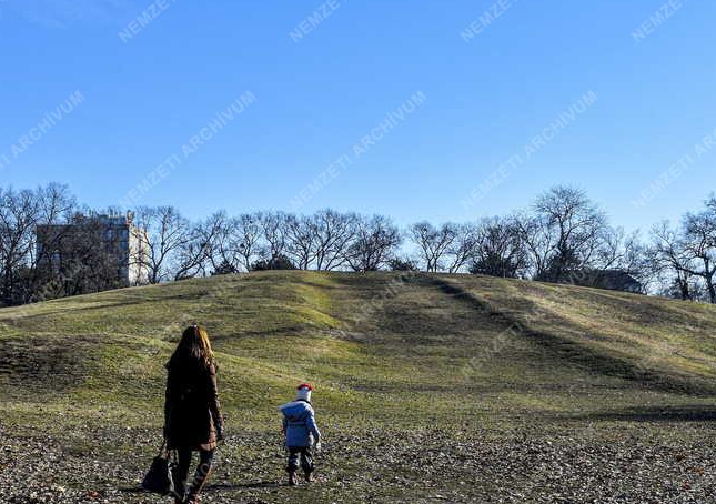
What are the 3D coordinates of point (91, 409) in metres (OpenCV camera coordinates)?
(-8.79, 5.19, 27.77)

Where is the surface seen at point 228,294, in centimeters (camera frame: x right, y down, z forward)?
(-1054, 350, 6911)

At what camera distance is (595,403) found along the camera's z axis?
126 ft

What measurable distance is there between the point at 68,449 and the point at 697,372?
40.4 meters

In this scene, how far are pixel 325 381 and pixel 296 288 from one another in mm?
33391

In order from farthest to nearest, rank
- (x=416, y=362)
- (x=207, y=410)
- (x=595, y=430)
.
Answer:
(x=416, y=362) → (x=595, y=430) → (x=207, y=410)

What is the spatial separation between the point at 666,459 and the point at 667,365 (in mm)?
31440

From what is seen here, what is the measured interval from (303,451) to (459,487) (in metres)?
3.10

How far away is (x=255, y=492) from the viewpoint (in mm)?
15219

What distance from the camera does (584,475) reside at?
18.3 meters

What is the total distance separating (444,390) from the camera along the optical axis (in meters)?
41.0

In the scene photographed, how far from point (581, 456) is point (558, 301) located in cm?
5544

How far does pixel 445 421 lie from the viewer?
29.2 metres

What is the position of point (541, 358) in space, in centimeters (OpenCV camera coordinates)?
(1117, 651, 5243)

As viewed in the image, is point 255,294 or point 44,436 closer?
point 44,436

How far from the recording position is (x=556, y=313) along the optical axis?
223ft

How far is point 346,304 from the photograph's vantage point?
229ft

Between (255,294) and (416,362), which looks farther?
(255,294)

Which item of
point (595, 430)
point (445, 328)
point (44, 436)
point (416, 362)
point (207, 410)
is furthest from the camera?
point (445, 328)

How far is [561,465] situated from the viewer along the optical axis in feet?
64.5

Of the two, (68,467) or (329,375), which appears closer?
(68,467)

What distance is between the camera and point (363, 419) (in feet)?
96.4

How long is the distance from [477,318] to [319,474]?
4846cm
